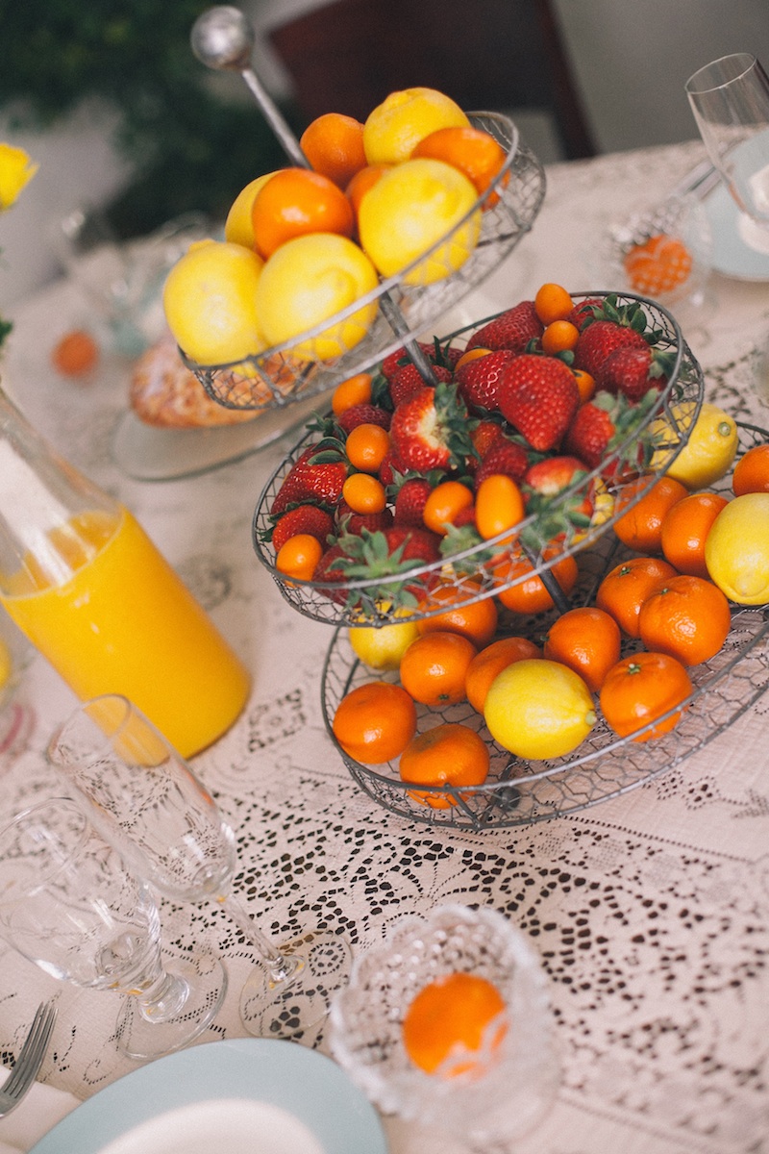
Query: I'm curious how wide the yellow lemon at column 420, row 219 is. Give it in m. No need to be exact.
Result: 0.06
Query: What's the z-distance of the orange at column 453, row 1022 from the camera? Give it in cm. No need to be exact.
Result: 65
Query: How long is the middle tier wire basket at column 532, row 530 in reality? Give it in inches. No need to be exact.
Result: 10
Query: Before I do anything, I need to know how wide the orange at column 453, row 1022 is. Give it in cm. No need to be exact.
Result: 5
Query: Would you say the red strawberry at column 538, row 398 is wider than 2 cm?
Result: Yes.
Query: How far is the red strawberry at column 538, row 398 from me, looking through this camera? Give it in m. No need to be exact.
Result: 0.75
